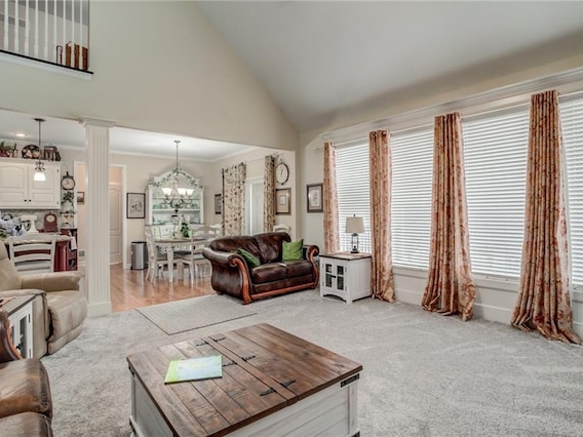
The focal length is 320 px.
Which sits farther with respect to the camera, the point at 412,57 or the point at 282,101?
the point at 282,101

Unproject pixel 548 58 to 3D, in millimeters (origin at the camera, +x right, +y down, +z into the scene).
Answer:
(2639, -1637, 3246)

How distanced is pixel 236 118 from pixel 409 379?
4.54 metres

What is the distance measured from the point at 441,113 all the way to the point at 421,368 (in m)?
3.14

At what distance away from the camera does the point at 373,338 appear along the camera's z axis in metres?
3.25

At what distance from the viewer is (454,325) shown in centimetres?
355

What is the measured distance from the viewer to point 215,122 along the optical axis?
5.15 metres

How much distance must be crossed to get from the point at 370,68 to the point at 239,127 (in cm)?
228

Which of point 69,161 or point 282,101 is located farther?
point 69,161

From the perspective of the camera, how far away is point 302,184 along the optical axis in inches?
249

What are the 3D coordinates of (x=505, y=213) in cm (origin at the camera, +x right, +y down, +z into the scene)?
(244, -5, 362)

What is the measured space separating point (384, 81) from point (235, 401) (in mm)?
4345

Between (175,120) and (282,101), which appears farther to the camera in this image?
(282,101)

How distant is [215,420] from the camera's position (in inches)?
51.6

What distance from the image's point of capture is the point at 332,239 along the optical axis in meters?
5.59

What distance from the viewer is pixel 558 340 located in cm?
305

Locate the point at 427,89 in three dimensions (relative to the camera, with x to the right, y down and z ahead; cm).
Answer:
(180, -170, 424)

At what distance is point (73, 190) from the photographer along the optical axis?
7.21 m

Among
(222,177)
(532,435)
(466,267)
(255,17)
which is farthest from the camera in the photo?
(222,177)

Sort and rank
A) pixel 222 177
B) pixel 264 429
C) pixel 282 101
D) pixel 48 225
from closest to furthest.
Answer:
1. pixel 264 429
2. pixel 282 101
3. pixel 48 225
4. pixel 222 177

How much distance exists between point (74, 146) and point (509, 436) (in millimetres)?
8517

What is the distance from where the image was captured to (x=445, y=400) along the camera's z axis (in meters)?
2.12

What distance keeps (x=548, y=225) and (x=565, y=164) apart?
63 centimetres
